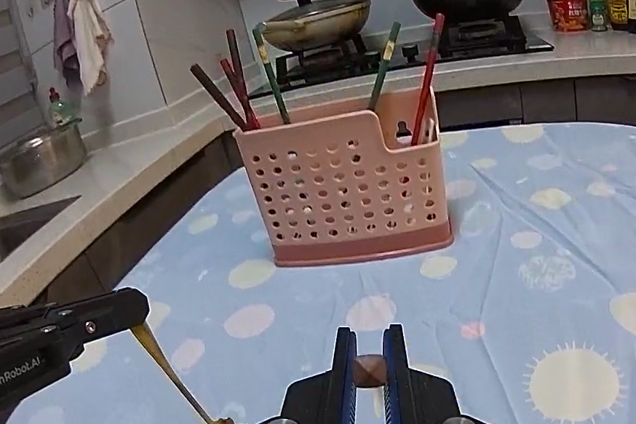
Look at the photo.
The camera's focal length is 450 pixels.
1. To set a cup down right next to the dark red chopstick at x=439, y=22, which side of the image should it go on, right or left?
Right
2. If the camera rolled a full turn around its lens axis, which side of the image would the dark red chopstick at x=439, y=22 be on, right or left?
Right
